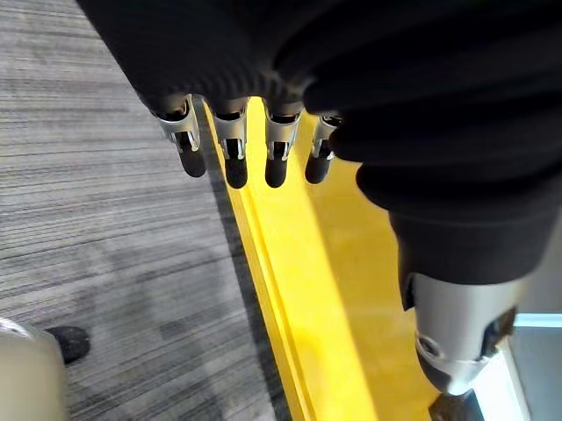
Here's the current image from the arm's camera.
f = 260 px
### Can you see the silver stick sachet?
No

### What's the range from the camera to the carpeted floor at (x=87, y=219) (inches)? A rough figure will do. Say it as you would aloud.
Nineteen inches

